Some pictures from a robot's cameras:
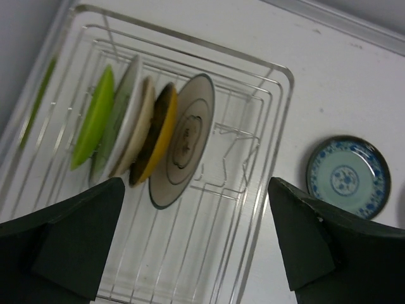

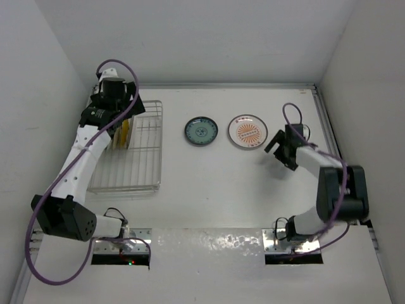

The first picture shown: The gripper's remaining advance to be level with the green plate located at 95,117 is 11.8cm.
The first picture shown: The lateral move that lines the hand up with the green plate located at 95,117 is 11.1cm to the left.
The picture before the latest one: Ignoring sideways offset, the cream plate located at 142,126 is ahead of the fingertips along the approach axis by 10.9cm.
